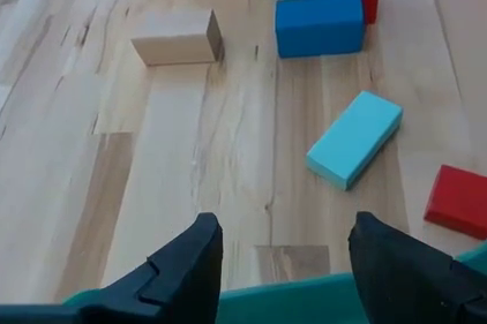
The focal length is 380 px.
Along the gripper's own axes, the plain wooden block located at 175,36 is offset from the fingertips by 2.6 inches to the left, 2.1 inches up and 7.6 inches forward.
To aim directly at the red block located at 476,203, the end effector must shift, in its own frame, down.
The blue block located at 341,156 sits 4.6 inches from the gripper's fingertips.
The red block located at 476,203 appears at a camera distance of 7.5 inches.
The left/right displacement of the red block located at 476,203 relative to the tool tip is 4.1 inches to the right.
